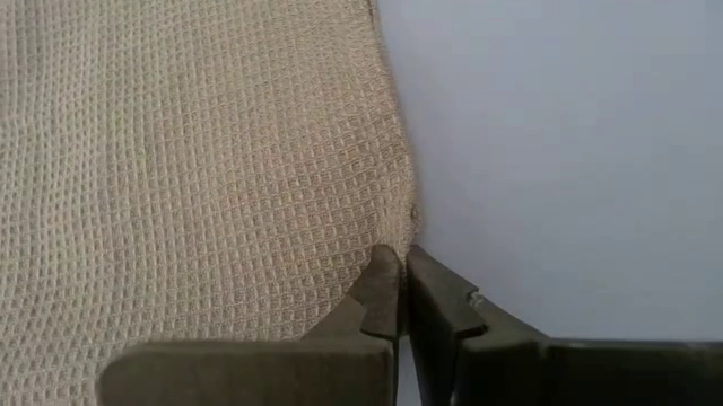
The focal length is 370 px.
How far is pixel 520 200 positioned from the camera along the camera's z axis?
0.356ft

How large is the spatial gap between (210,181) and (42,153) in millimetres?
62

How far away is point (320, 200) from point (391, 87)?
45 millimetres

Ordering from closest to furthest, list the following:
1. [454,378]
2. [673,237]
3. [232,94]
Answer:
[454,378], [673,237], [232,94]

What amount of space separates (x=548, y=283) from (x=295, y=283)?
73mm

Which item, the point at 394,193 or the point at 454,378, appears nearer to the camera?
the point at 454,378

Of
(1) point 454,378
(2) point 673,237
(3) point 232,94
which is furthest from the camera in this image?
(3) point 232,94

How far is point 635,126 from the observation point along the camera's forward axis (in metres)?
0.11

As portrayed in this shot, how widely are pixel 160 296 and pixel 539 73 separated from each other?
5.45 inches

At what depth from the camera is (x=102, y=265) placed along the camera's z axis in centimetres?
11.4

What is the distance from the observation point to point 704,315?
0.313 ft

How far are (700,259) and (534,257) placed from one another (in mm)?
43

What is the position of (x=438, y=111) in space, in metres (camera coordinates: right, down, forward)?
(0.024, -0.031, 0.118)

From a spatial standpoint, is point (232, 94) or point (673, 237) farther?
point (232, 94)

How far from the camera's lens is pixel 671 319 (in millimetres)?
96

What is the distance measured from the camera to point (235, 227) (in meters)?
0.12

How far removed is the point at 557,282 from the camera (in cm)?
10.2

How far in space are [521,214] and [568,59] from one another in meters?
0.06

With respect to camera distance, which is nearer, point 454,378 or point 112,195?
point 454,378

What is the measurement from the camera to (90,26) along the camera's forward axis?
0.14m

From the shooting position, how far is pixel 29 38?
13.9cm

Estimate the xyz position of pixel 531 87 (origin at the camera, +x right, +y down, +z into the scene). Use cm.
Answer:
(5.3, -3.8, 11.6)

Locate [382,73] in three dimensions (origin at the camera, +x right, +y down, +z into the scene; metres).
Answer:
(0.006, -0.045, 0.124)
